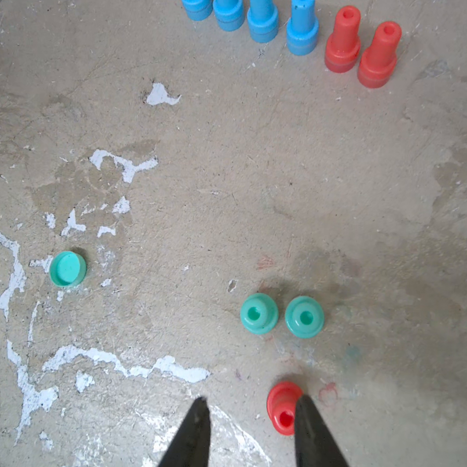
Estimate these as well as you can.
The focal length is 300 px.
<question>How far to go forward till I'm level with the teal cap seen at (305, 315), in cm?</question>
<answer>8.2 cm</answer>
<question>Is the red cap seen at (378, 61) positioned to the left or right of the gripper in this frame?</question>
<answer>Right</answer>
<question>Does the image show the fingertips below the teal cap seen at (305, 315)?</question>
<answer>Yes</answer>
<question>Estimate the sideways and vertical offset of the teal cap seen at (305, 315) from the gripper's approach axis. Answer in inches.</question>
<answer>1.3 in right, 1.2 in down</answer>
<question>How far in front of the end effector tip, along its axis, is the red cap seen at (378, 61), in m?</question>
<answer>0.189 m</answer>
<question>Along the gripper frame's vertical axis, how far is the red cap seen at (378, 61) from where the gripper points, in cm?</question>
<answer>10.2 cm up</answer>
